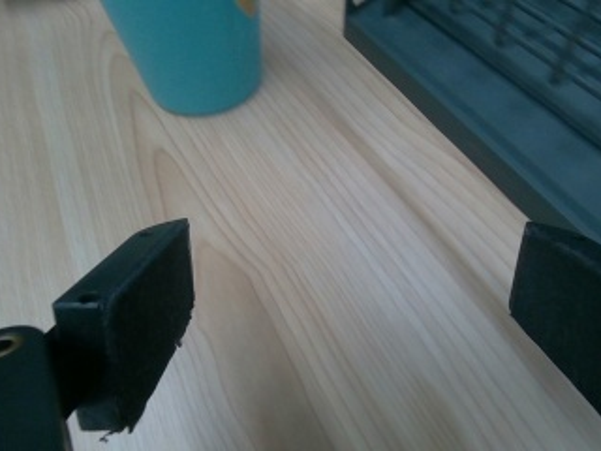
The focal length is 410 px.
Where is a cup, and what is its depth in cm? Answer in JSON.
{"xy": [190, 38], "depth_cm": 16.9}
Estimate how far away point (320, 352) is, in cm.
13.4
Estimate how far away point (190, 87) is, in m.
0.19
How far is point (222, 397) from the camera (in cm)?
12.7
